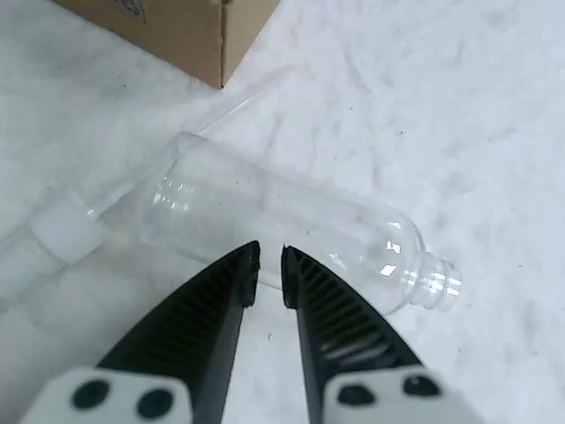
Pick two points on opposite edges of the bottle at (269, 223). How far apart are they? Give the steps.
True size ≈ 14.3 cm
Edge pixels: (149, 180), (458, 293)
Apparent size = sqrt((458 - 149)^2 + (293 - 180)^2) = 329 px
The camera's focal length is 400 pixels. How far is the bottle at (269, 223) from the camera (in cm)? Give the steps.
Depth = focal length * true size / apparent size = 400 * 14.3 / 329 = 17.4 cm
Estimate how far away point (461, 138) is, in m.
0.202
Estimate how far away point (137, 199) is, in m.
0.163
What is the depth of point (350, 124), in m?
0.192
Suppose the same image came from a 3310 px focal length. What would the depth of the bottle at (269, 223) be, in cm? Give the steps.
Depth = focal length * true size / apparent size = 3310 * 14.3 / 329 = 143.9 cm
